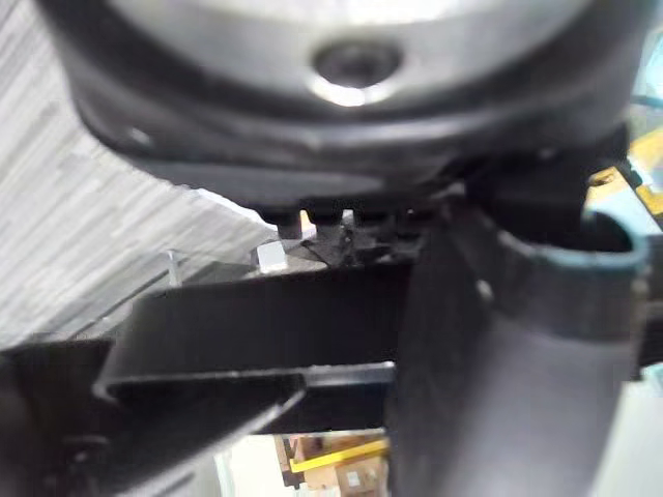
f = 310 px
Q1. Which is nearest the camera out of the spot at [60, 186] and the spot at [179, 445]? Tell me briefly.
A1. Looks like the spot at [179, 445].

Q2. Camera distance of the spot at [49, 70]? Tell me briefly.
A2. Depth: 0.748 m.

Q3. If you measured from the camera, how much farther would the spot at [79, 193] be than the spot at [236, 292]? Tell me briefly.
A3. Around 1.055 m deeper.

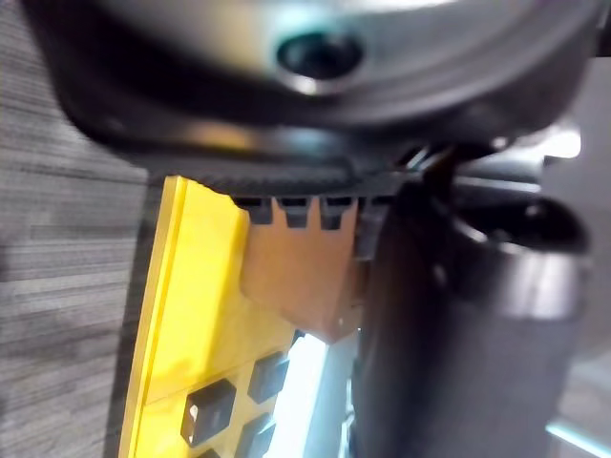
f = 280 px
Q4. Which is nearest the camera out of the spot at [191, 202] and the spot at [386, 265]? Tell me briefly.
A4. Looks like the spot at [386, 265].

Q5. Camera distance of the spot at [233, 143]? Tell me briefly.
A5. Depth: 0.048 m.

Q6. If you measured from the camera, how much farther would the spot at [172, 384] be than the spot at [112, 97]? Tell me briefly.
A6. Around 0.672 m deeper.

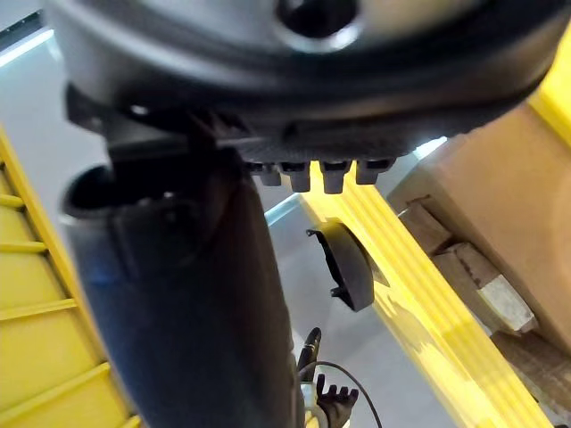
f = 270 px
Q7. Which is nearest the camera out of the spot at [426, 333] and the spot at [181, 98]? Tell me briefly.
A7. Looks like the spot at [181, 98].

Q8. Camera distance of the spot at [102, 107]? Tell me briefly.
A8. Depth: 0.057 m.

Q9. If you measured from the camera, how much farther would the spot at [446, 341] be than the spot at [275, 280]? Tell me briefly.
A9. Around 0.242 m deeper.

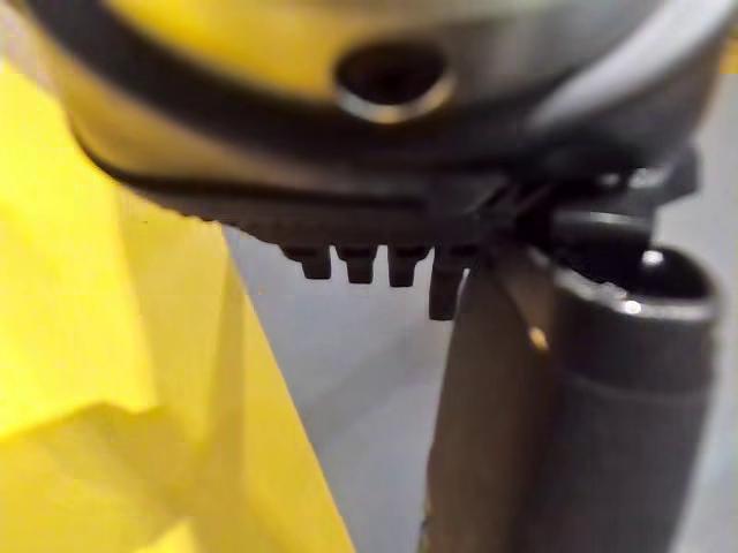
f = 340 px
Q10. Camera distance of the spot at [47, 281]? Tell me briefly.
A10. Depth: 0.214 m.

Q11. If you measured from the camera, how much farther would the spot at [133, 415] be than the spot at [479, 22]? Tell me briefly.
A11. Around 0.166 m deeper.

